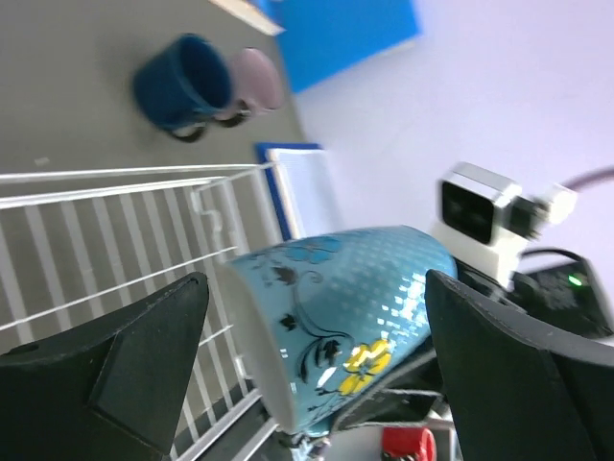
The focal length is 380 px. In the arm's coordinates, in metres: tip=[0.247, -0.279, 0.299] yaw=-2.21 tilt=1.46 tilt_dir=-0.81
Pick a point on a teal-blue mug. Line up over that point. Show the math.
Teal-blue mug: at (329, 311)
Spot straight below the gripper: (309, 280)
Offset right in the image ≈ 0.008 m
Offset up in the image ≈ -0.012 m
Image right, in the arm's axes = (cos(yaw), sin(yaw)) = (cos(-2.21), sin(-2.21)) = (-0.597, -0.803)
Image up, in the arm's axes = (-sin(yaw), cos(yaw)) = (0.803, -0.597)
Move = offset right × image right + offset up × image up = 0.008 × (-0.597, -0.803) + (-0.012) × (0.803, -0.597) = (-0.014, 0.001) m
Goal = tip + move = (0.247, -0.279) + (-0.014, 0.001) = (0.233, -0.278) m
Distance to move = √((-0.014)² + 0.001²) = 0.014 m
Lined up to begin with (within 0.02 m)? 0.014 < 0.02, so yes
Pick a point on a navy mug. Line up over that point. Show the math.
Navy mug: at (182, 86)
Spot straight below the gripper: (309, 280)
Offset right in the image ≈ 0.036 m (measured in the arm's xy plane; from this camera angle, the point appears left of the landing spot)
Offset up in the image ≈ 0.268 m
Image right, in the arm's axes = (cos(yaw), sin(yaw)) = (cos(-2.21), sin(-2.21)) = (-0.597, -0.803)
Image up, in the arm's axes = (-sin(yaw), cos(yaw)) = (0.803, -0.597)
Move = offset right × image right + offset up × image up = 0.036 × (-0.597, -0.803) + 0.268 × (0.803, -0.597) = (0.194, -0.189) m
Goal = tip + move = (0.247, -0.279) + (0.194, -0.189) = (0.441, -0.468) m
Distance to move = √(0.194² + (-0.189)²) = 0.271 m
Lined up to begin with (within 0.02 m)? 0.271 ≥ 0.02, so no
